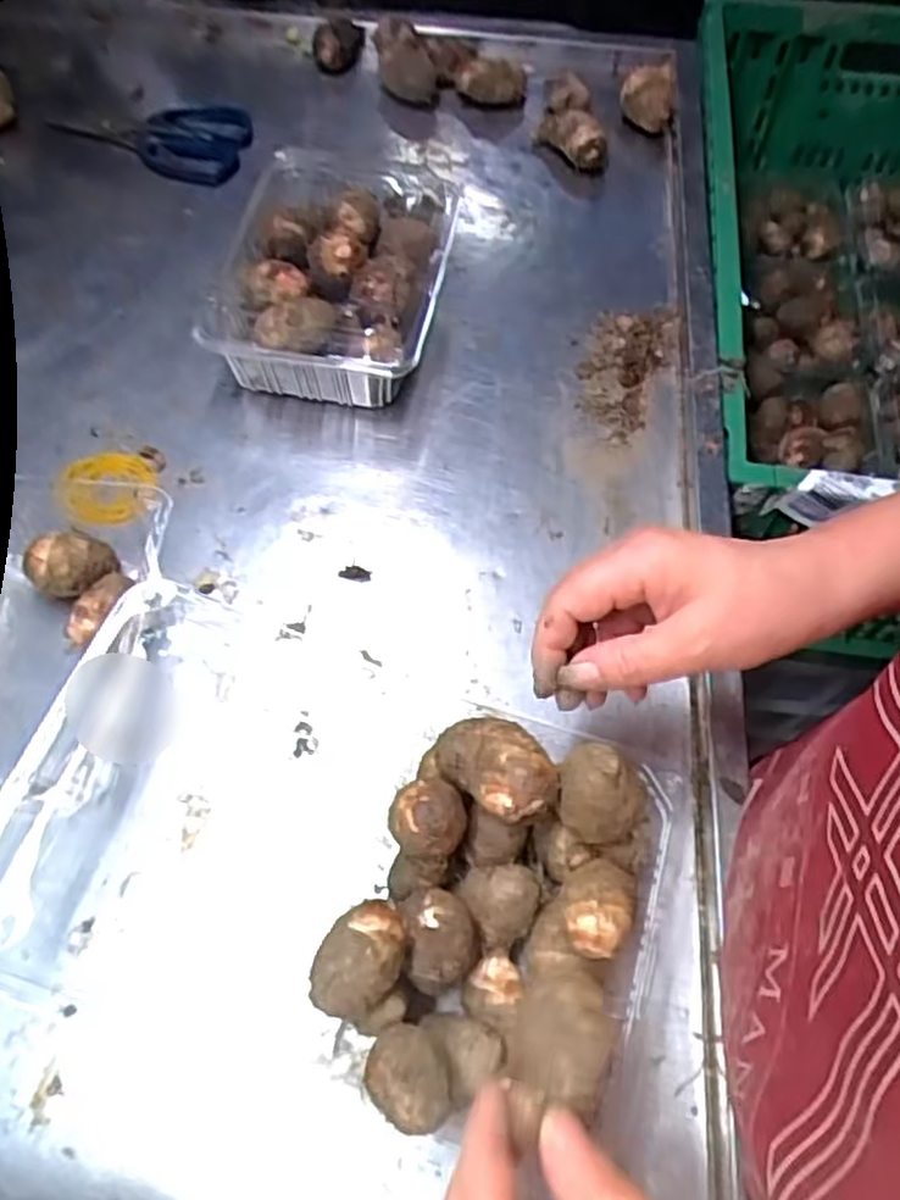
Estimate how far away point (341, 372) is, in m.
0.49
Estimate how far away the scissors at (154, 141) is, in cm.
62.6
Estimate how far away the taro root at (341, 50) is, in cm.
66.6
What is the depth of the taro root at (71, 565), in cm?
43.7
